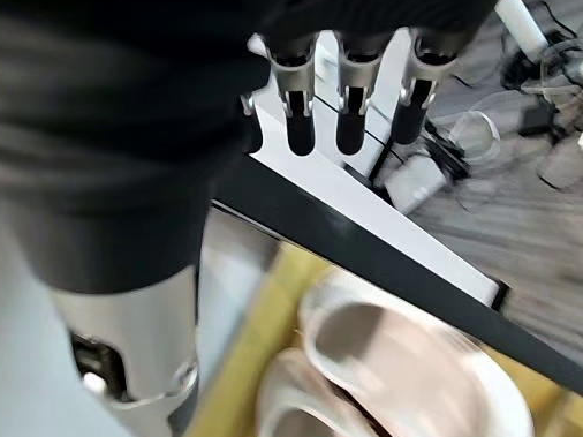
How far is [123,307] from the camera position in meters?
0.06

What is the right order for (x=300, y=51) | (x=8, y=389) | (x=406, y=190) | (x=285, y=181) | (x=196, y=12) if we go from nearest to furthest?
1. (x=196, y=12)
2. (x=300, y=51)
3. (x=285, y=181)
4. (x=8, y=389)
5. (x=406, y=190)

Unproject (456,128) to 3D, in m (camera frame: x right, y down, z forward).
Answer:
(0.427, -0.233, 0.959)

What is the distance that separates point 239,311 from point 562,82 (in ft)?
2.86

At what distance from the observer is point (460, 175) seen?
2.957 ft

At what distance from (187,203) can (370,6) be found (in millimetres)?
47

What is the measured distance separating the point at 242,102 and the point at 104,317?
46 mm

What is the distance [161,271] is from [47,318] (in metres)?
0.35

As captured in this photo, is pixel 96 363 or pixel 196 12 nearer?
pixel 196 12

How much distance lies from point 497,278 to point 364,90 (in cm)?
71.4

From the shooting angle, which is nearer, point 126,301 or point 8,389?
point 126,301

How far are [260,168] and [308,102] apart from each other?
4.0 cm

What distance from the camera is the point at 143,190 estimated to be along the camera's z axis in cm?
5.2

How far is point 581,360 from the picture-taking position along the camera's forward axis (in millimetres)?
572

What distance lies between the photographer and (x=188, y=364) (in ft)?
0.27

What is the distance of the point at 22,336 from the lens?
0.33m

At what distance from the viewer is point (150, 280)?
0.200 ft

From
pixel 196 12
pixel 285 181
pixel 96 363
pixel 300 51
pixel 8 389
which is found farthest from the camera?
pixel 8 389

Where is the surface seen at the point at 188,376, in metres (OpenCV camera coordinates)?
(-0.024, 0.037, 0.085)

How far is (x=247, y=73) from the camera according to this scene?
6.2 centimetres

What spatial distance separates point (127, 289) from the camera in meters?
0.06

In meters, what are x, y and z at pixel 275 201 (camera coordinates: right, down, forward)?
(-0.008, -0.009, 0.185)

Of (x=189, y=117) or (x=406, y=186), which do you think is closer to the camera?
(x=189, y=117)
